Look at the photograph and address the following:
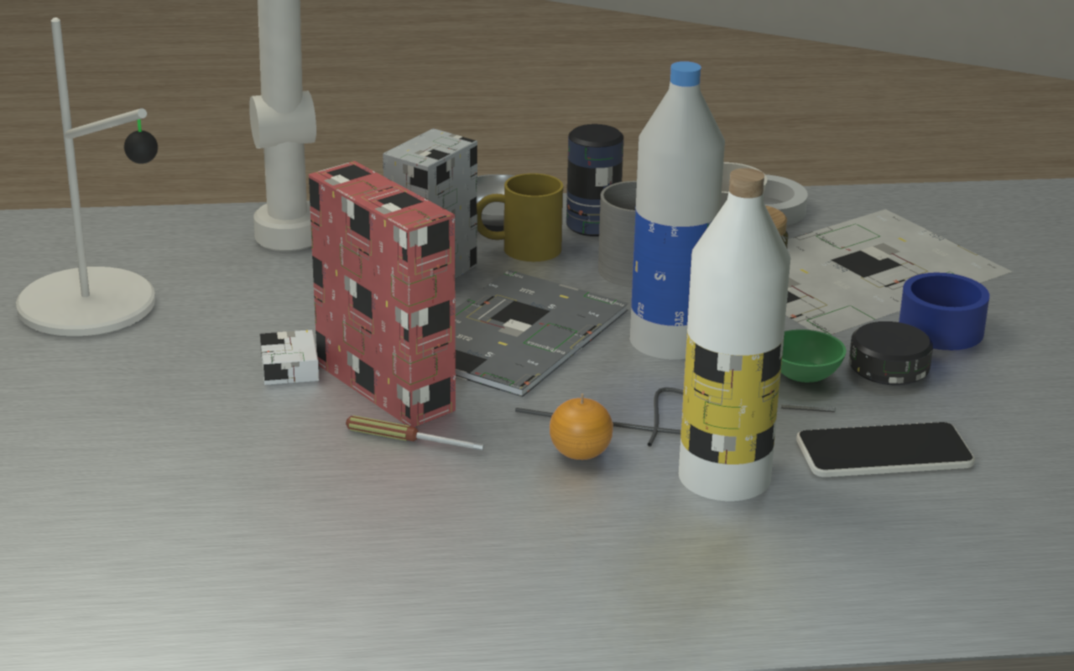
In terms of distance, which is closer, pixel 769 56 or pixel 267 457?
pixel 267 457

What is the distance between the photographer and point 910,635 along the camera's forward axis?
1569 mm

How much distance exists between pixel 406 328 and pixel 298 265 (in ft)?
1.332

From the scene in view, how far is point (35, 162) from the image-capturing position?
445.3 cm

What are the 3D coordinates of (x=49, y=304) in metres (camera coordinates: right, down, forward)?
(-0.531, -0.033, 2.042)

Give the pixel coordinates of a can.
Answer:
(890,353)

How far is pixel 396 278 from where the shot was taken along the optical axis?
5.866 ft

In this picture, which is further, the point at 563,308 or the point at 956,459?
the point at 563,308

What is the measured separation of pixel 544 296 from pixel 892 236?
46.4cm

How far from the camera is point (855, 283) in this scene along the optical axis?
84.75 inches

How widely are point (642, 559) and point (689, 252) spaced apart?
0.396m

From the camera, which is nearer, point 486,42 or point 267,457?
point 267,457

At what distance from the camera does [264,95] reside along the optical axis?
212.9 centimetres

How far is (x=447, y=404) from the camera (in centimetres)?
187.2

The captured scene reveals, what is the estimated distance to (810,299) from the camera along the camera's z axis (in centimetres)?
211.3

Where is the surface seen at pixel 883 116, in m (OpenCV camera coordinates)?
(0.890, -0.563, 4.807)

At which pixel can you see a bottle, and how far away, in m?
(673, 210), 1.905 m

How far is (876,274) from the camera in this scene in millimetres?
2173

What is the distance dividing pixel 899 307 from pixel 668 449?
0.416 metres
